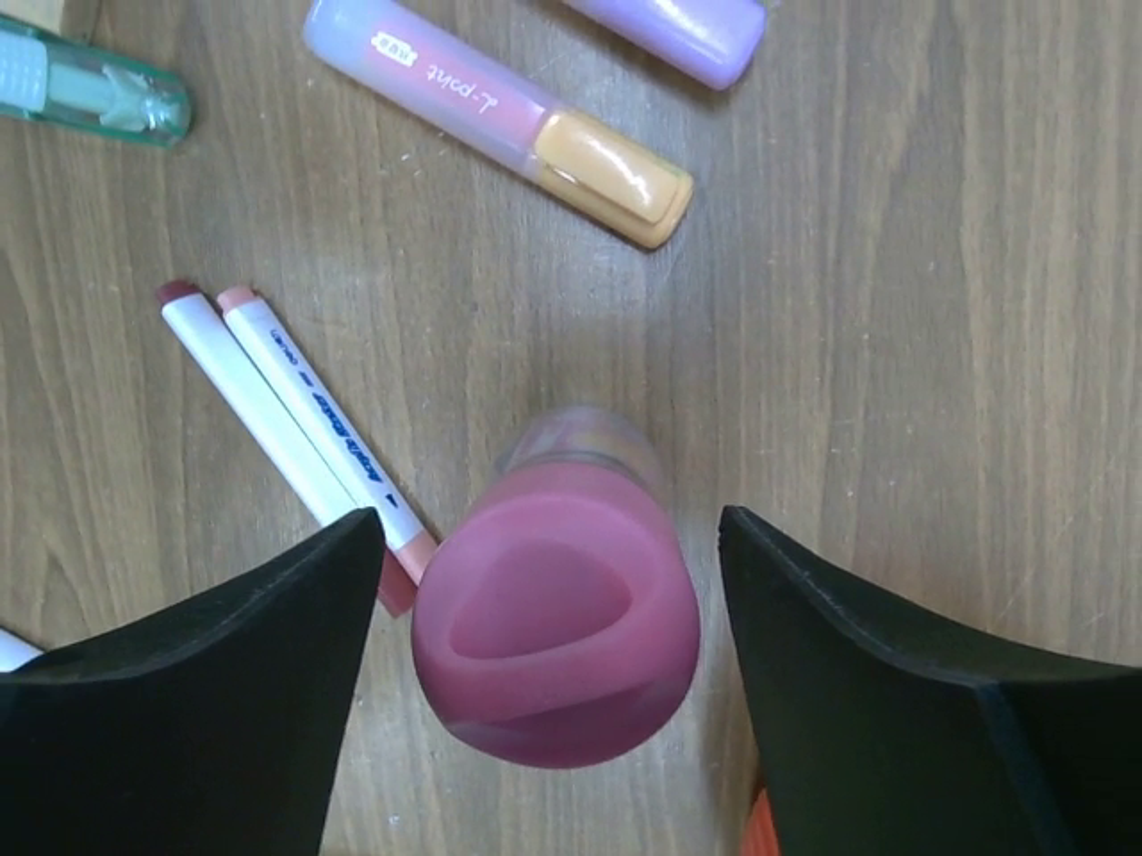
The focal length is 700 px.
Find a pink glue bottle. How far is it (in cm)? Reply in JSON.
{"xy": [555, 616], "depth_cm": 9.2}
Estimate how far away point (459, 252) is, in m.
0.21
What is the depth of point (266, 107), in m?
0.21
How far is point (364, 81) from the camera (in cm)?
19.8
